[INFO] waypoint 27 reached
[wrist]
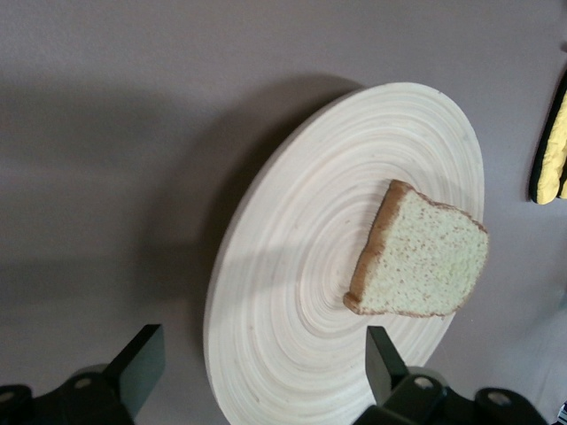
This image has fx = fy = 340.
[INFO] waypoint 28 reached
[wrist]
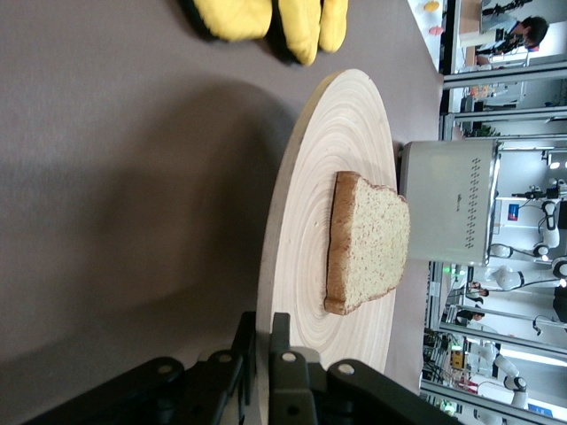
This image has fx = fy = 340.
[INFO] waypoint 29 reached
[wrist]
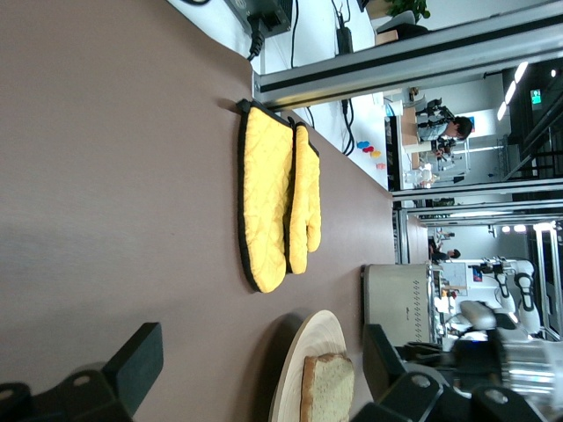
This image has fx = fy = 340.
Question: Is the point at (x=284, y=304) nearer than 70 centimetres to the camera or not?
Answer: yes

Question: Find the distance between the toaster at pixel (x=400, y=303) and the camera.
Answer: 88.2 centimetres

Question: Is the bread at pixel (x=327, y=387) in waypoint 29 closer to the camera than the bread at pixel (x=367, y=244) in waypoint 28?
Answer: no

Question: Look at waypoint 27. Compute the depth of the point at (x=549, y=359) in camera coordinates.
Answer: 102.2 centimetres

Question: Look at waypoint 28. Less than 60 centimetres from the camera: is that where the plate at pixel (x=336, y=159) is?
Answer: yes

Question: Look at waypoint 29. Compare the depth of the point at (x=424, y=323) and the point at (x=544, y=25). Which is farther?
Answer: the point at (x=424, y=323)

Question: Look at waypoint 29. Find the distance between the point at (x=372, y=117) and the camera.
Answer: 129.1 centimetres

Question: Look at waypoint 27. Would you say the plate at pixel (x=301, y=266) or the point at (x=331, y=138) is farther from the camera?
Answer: the plate at pixel (x=301, y=266)

